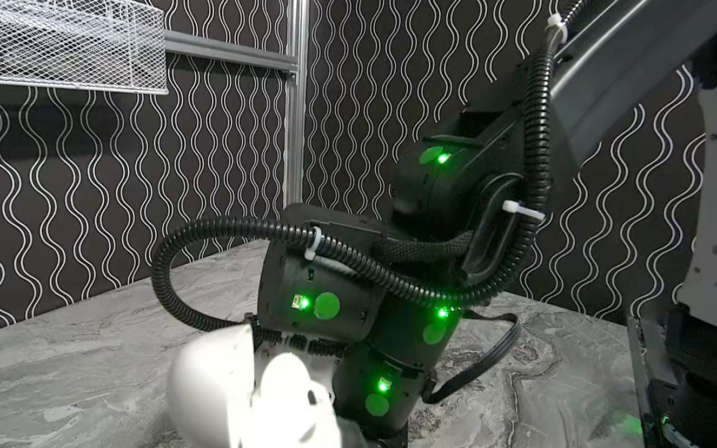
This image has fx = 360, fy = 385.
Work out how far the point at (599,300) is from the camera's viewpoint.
The camera is 28.0 inches from the point at (599,300).
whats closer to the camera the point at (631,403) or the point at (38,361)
the point at (38,361)
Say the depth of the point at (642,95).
Maybe 9.5 inches.
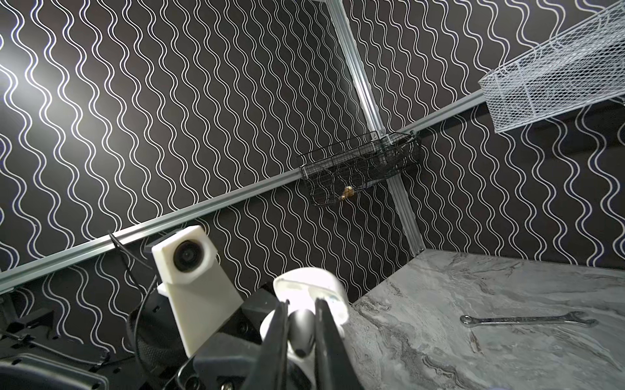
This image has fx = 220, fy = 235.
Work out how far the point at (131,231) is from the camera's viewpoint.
The camera is 18.5 inches from the point at (131,231).
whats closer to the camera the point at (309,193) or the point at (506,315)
the point at (506,315)
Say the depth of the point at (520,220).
Maybe 21.6 inches.
